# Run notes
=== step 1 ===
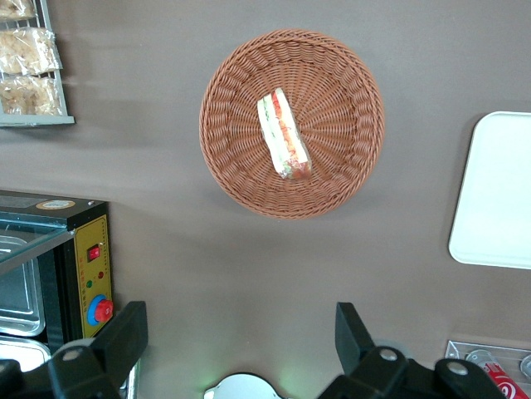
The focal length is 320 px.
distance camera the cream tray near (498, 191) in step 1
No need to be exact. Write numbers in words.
five hundred forty-eight millimetres

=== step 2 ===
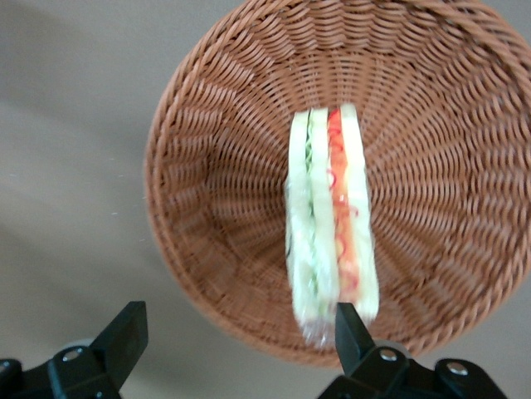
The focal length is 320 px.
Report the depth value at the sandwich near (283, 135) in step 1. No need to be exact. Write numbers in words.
four hundred seventy-one millimetres

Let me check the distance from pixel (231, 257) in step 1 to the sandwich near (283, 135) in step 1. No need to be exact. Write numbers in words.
two hundred eighty-one millimetres

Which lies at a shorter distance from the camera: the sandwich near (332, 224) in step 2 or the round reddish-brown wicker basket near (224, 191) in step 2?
the sandwich

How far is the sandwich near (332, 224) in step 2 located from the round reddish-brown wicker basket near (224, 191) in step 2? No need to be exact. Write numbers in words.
one hundred eighteen millimetres

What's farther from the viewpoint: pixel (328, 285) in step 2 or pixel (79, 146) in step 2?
pixel (79, 146) in step 2

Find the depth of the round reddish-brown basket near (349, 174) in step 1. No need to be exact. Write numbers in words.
five hundred thirty-seven millimetres

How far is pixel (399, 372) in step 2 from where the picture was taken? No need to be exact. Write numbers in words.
ninety-six millimetres

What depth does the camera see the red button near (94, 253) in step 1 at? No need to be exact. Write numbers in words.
six hundred thirteen millimetres

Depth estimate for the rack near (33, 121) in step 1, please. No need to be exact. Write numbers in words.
five hundred forty-nine millimetres

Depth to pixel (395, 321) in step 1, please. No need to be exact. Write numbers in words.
six hundred thirty-five millimetres

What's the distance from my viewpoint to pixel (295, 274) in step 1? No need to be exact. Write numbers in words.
six hundred thirty-two millimetres

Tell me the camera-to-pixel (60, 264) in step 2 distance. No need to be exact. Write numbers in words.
three hundred twenty-seven millimetres

